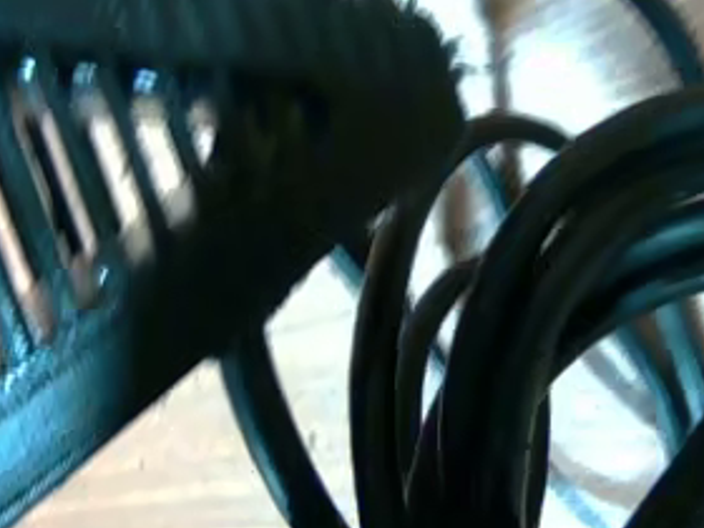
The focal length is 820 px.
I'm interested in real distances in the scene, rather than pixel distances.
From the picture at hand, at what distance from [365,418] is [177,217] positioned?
43 mm

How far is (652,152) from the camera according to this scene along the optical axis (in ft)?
0.336

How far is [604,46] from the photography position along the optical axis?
0.507 feet

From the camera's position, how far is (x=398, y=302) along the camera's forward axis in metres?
0.112

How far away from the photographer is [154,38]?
0.077m

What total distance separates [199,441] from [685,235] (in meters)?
0.238

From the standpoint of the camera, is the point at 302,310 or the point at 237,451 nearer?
the point at 302,310

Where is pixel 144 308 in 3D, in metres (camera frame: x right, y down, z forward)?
(-0.018, 0.004, 0.075)

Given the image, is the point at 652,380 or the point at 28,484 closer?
the point at 28,484

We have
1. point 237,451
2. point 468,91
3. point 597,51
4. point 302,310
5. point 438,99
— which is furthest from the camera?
point 237,451

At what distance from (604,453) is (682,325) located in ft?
0.145

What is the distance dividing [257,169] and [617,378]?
118 mm

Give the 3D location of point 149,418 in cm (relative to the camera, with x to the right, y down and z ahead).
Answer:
(-7.9, 6.2, 33.4)

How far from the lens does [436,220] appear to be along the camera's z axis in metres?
0.198

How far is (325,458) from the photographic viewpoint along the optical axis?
0.845 feet

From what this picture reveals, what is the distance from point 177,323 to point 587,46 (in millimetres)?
113

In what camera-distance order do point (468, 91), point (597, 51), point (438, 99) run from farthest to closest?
point (468, 91) > point (597, 51) > point (438, 99)

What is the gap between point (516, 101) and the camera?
172 mm

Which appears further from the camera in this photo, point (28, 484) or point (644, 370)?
point (644, 370)

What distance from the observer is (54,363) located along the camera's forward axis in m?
0.070

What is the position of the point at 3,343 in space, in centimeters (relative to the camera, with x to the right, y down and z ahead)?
(-2.8, 0.6, 7.0)

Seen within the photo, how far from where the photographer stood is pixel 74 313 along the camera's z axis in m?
0.072
